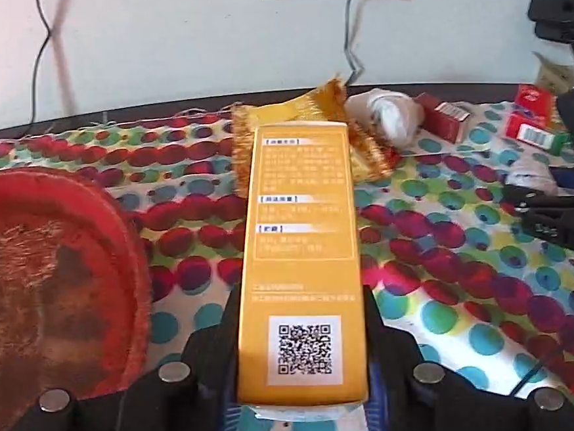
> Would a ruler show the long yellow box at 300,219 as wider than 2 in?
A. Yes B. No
B
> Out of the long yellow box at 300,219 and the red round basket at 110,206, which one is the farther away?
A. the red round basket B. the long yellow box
A
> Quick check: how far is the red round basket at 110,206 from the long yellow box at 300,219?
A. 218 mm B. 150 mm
A
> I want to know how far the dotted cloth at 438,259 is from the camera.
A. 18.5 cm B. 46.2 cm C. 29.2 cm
C
